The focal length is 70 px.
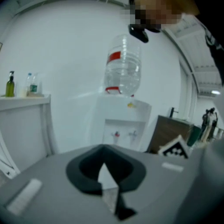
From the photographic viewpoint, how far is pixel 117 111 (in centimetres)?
29.1

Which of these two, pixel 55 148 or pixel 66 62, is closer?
pixel 66 62

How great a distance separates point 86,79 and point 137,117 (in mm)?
515

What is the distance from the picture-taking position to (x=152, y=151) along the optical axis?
0.991m

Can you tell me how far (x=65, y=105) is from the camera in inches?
19.40

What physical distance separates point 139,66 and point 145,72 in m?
0.496

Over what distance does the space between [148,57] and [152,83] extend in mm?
374

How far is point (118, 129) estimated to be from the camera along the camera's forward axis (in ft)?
1.152

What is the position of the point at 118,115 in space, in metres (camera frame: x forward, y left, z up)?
(0.294, -0.026, -0.013)

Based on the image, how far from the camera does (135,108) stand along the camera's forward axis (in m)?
0.321

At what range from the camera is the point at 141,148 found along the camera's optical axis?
1004 mm

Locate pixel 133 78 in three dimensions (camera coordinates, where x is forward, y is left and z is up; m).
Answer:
(0.362, -0.128, 0.193)

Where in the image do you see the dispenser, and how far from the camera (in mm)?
[122,118], 304 mm

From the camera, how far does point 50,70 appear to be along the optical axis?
1.249 ft

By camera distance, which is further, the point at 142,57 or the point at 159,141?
the point at 159,141

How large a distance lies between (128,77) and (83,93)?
0.393 metres

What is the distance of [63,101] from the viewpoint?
0.485 m

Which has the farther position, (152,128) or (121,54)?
(152,128)
